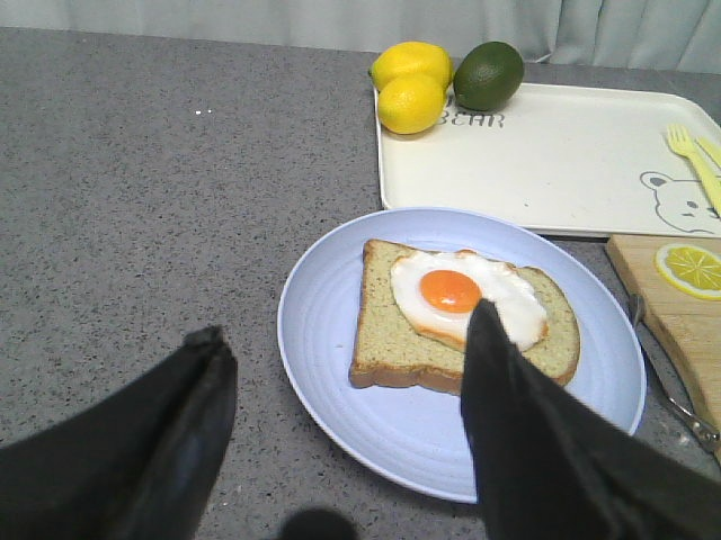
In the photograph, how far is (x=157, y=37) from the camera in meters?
0.690

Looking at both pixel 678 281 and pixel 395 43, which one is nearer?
pixel 678 281

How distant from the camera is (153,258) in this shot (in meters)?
0.405

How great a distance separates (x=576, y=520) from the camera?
0.076 metres

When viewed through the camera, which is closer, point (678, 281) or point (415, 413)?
point (415, 413)

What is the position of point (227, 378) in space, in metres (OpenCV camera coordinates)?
(-0.025, 0.025, 0.104)

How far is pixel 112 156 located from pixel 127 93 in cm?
11.9

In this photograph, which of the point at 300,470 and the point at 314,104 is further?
the point at 314,104

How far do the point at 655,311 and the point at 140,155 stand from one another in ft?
1.437

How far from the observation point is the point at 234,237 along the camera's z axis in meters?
0.428

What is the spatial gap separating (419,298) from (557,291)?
0.324 feet

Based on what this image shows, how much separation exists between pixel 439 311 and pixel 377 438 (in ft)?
0.282

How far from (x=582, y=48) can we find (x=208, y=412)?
29.90 inches

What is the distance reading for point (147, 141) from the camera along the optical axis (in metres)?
0.517

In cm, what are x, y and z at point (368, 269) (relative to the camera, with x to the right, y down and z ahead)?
(0.5, 1.7, 37.9)

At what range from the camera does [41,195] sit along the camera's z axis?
448 mm

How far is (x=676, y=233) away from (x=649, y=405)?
7.51 inches

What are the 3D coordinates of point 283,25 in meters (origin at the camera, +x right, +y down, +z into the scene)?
(-0.097, -0.273, 0.691)

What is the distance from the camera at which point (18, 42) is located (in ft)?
2.126

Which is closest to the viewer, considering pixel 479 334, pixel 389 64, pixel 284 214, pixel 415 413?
pixel 479 334

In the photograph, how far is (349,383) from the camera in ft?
1.096

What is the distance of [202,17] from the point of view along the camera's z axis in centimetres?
68.2

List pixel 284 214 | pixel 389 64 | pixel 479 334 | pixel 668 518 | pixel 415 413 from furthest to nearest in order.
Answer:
pixel 389 64, pixel 284 214, pixel 415 413, pixel 479 334, pixel 668 518
